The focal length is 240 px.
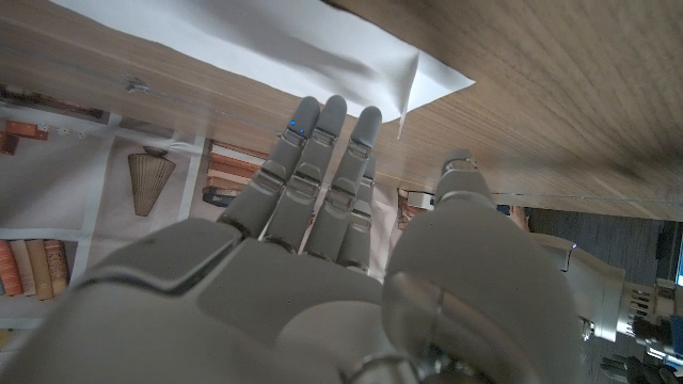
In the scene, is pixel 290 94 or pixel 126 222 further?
pixel 126 222

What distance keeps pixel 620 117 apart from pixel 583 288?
0.627ft

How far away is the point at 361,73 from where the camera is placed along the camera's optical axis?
0.153 metres

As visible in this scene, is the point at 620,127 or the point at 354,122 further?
the point at 354,122

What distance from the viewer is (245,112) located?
287 mm

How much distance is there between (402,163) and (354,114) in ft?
0.686

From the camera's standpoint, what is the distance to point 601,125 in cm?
16.4

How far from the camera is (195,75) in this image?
8.17 inches

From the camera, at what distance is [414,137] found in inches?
10.14

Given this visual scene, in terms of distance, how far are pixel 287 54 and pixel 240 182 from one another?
486 mm

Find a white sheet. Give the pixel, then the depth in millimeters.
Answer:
[267,43], 140 millimeters

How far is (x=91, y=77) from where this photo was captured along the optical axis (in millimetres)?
267

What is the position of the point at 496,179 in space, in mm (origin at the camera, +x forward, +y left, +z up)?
(398, -253, 32)

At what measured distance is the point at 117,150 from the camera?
0.475m

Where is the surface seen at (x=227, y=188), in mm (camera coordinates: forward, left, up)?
(569, 283, 27)

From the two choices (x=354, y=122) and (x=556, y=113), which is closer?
(x=556, y=113)

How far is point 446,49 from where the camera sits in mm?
119
